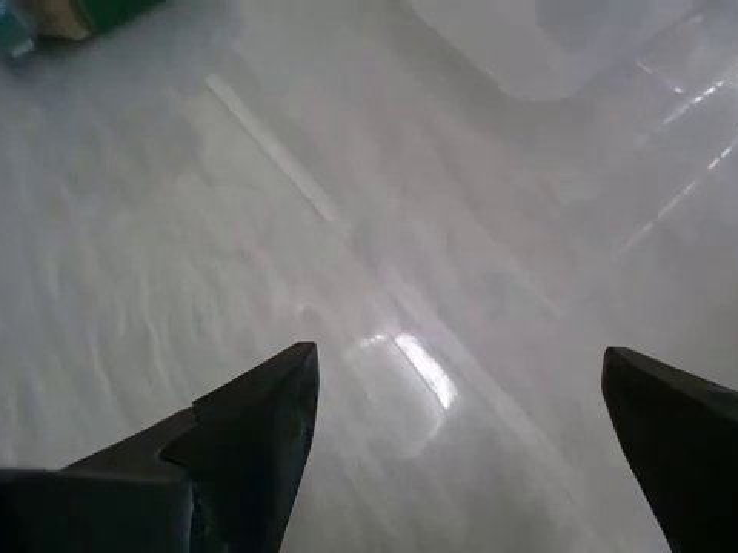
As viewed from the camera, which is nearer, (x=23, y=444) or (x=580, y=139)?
(x=23, y=444)

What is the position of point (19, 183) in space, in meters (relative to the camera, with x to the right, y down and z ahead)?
(-0.138, -0.037, 0.210)

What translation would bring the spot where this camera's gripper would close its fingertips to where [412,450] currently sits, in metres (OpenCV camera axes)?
(-0.007, 0.036, 0.049)

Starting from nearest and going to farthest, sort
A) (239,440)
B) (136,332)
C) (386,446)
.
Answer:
(239,440) → (386,446) → (136,332)

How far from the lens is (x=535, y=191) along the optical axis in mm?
199

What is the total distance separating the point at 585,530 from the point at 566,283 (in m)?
0.083

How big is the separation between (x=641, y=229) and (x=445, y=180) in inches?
3.20

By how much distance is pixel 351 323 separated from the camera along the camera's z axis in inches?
6.97

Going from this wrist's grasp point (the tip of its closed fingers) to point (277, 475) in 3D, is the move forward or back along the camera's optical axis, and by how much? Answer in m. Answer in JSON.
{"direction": "back", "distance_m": 0.024}

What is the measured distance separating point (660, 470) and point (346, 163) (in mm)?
163

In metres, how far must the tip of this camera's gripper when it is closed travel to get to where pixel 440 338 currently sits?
0.065

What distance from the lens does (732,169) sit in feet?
0.658

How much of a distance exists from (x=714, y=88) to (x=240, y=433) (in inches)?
10.30

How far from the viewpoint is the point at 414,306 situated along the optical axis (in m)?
0.179

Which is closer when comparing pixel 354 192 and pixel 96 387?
pixel 96 387

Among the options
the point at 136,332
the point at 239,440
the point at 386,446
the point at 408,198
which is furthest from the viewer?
the point at 408,198

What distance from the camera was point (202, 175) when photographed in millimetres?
209

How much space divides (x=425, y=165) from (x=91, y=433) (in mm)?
153

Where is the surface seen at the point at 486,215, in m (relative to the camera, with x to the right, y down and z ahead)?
(0.047, -0.024, 0.195)

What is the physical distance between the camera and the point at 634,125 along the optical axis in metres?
0.213

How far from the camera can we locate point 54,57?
24.2cm

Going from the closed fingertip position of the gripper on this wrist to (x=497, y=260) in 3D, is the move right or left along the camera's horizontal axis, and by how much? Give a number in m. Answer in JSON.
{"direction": "right", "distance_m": 0.028}

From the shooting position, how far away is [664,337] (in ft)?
0.555

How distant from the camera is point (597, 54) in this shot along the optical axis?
0.234 metres

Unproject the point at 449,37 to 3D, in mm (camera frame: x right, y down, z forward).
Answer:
(39, -115, 238)

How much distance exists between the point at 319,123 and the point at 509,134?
0.083 meters

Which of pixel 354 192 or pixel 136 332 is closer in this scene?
pixel 136 332
